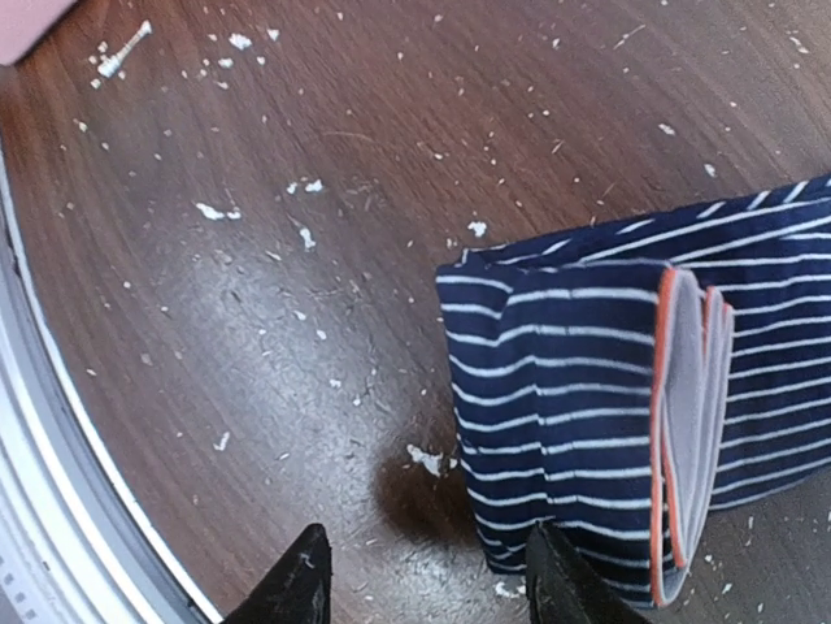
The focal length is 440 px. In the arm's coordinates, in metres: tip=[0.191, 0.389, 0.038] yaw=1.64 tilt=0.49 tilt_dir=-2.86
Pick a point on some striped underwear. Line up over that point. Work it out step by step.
Striped underwear: pixel (642, 360)
Going straight down, the gripper lands at: (438, 505)
Offset right in the picture ~ 0.041 m
Offset up in the picture ~ 0.043 m
Picture right, in the arm's axes = (cos(yaw), sin(yaw)) = (cos(1.64), sin(1.64)) = (-0.069, 0.998)
Picture up, in the arm's axes = (-sin(yaw), cos(yaw)) = (-0.998, -0.069)
Move = offset right * picture right + offset up * picture up = 0.041 * (-0.069, 0.998) + 0.043 * (-0.998, -0.069) = (-0.046, 0.038) m
Target = tip + move = (0.191, 0.389) + (-0.046, 0.038) = (0.145, 0.427) m
Distance to move = sqrt((-0.046)**2 + 0.038**2) = 0.060 m
Lined up to begin with (within 0.02 m)? 0.060 >= 0.02, so no
